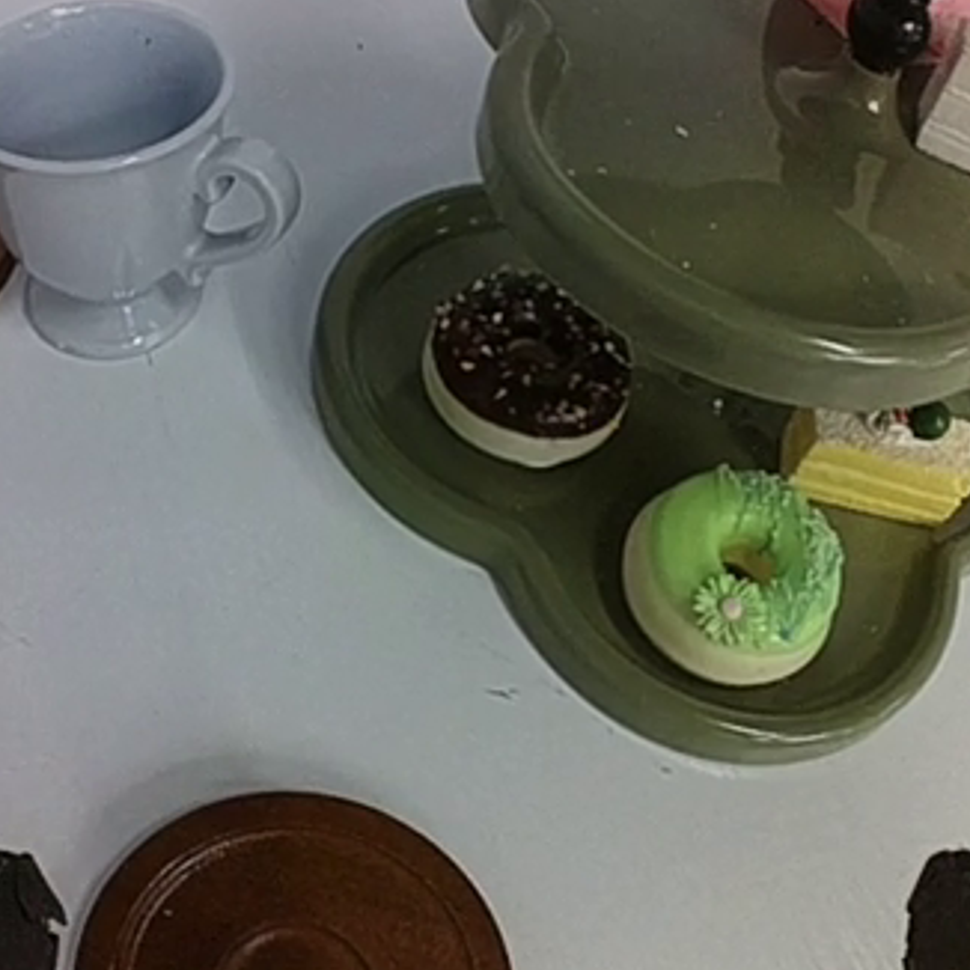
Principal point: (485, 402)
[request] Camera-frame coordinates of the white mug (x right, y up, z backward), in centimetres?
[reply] (-13.0, 9.8, -30.6)
